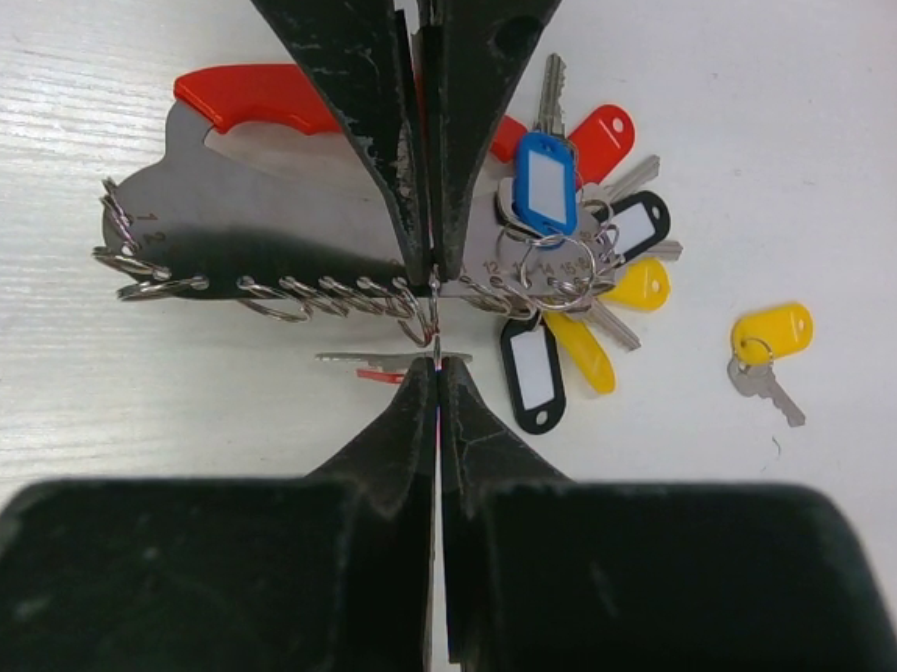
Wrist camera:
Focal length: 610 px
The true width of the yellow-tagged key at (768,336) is 2.1cm.
